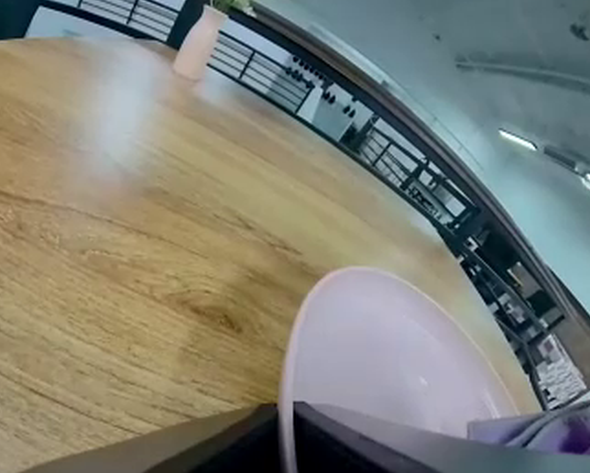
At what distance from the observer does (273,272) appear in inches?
7.41

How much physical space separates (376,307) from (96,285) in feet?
0.553

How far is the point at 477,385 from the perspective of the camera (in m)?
0.196

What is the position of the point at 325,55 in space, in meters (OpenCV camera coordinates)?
(0.092, -0.532, 0.752)

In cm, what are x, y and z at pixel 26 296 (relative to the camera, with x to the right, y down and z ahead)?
(-10.5, 2.1, 7.9)

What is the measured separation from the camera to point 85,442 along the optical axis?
0.198ft

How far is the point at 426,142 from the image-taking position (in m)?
0.893

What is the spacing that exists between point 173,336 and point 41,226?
0.279ft

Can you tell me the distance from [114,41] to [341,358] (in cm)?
64.3

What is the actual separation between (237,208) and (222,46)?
17.669 feet

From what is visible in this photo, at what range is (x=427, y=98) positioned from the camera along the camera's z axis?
15.724ft

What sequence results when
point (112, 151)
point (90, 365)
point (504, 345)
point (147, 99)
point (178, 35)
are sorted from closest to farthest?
point (90, 365)
point (112, 151)
point (147, 99)
point (504, 345)
point (178, 35)

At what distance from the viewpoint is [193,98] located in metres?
0.379

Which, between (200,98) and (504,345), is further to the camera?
(504,345)

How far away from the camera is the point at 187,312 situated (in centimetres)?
12.4

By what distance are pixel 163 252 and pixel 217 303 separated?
0.135ft

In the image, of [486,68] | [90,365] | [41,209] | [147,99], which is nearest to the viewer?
[90,365]

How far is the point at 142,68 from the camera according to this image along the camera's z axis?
36.8 cm

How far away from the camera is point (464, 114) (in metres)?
4.770

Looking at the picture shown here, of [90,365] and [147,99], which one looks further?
[147,99]

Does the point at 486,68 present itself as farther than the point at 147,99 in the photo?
Yes

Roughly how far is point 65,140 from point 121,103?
11.0 cm

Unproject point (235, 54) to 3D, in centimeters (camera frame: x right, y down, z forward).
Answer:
(-100.6, -326.2, 446.3)
